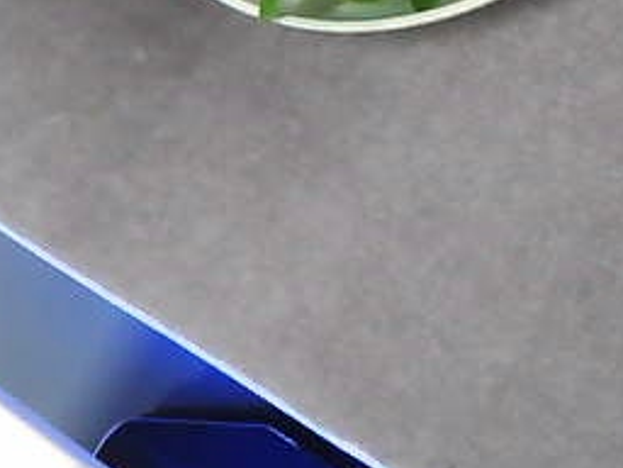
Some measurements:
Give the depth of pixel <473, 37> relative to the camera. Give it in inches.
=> Roughly 14.1 inches.
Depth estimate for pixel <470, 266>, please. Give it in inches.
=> Roughly 13.4 inches.
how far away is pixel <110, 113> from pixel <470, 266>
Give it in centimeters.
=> Roughly 13.8 centimeters.
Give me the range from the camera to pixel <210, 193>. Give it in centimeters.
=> Roughly 36.9 centimeters.
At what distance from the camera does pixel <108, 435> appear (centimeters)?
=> Roughly 105.0 centimeters.
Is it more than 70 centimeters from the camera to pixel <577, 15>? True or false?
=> False.
